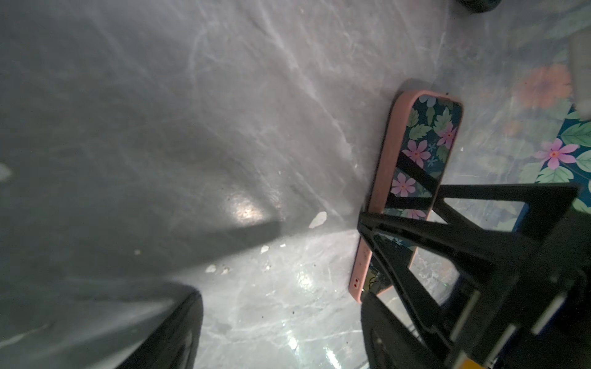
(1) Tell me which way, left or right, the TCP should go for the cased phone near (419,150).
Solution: right
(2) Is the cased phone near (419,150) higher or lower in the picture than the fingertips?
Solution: higher
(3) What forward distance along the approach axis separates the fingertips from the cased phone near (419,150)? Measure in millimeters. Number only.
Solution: 68
